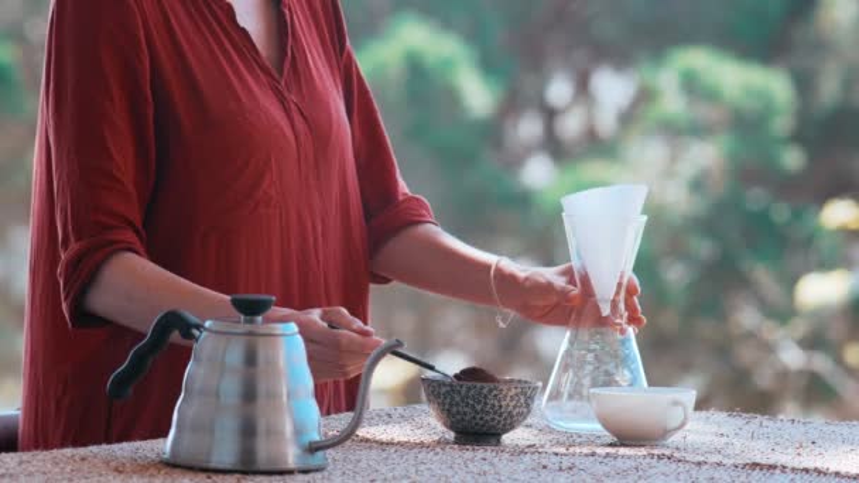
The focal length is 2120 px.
If you measured the white cup with a tape, what would you get along its longest side? Reply in plain English. -> Around 0.10 metres, longest side.
How much distance separates the camera from the stainless steel gooseneck kettle? Reply in plain English. -> Approximately 1.83 metres.
Where along the depth axis is the glass chemex coffee maker, counting from the camera? Reply in plain English. -> Its depth is about 2.16 metres.
How long do you think the glass chemex coffee maker is? Reply in plain English. -> Looks like 0.25 metres.
how far between the stainless steel gooseneck kettle at pixel (243,391) and the white paper filter at pixel (603,233)
Reply in plain English. -> Roughly 0.46 metres.
